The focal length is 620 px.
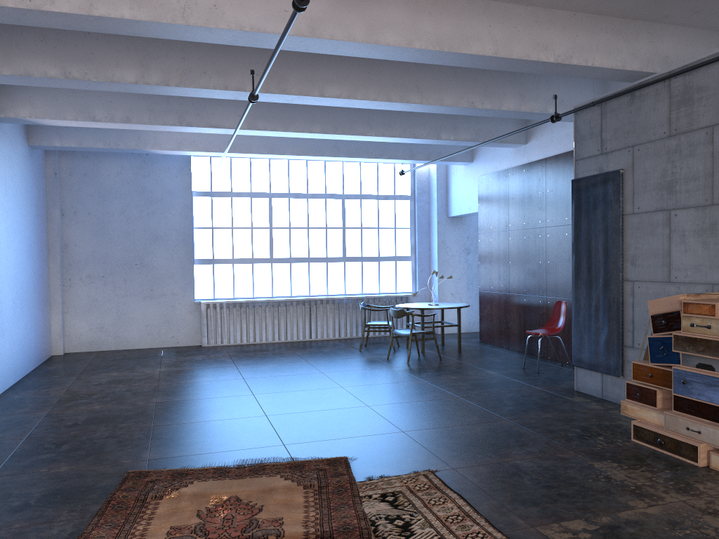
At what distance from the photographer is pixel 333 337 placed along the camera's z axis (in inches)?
502

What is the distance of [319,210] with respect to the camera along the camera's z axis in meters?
12.9

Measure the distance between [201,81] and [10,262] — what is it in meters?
4.03

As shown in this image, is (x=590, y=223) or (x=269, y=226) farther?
(x=269, y=226)

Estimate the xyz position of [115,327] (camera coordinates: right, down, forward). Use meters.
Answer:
(-5.04, 0.83, 11.60)

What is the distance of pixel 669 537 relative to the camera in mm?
3496

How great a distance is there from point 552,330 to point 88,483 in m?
6.27

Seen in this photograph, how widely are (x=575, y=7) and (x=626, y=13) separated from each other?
58 centimetres

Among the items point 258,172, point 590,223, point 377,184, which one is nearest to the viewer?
point 590,223

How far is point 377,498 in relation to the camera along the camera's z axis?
409 cm

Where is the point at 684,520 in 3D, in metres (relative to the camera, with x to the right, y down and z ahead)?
(1.79, 1.42, 3.72)

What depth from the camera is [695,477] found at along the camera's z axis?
14.6 feet

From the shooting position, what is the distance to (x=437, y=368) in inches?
357

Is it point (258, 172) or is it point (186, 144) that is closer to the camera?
point (186, 144)

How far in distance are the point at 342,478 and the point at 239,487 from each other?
2.35 feet

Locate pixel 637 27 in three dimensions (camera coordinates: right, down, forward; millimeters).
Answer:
(2541, -2579, 6277)

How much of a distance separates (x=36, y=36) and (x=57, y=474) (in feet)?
14.0

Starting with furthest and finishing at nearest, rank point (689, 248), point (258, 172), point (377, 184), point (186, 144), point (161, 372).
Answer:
point (377, 184)
point (258, 172)
point (186, 144)
point (161, 372)
point (689, 248)

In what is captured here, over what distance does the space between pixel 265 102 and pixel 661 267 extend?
575 centimetres

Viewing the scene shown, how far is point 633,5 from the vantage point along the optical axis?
5892 mm

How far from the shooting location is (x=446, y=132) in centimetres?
977

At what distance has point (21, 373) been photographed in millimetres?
8833
